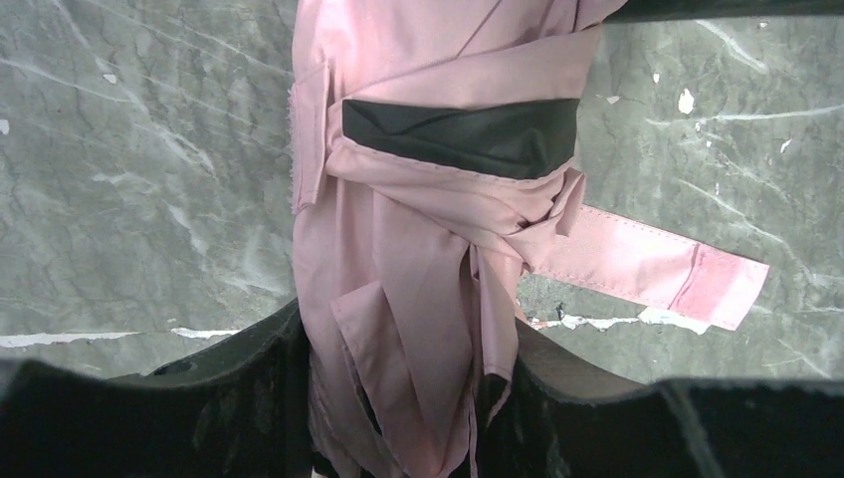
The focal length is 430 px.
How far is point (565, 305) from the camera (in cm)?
16.7
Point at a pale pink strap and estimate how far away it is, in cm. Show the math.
Position in the image: (619, 258)
Edge pixels: (641, 304), (664, 231)
Apparent span = √((664 - 641)² + (304 - 231)²) = 77 px
Real span ≈ 3.0 cm
Distance from the camera = focal length × real span / apparent span = 430 × 3.0 / 77 = 16.8 cm
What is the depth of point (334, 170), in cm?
8.3
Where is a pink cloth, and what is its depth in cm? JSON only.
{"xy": [423, 236], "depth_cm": 8.4}
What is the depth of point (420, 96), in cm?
7.9
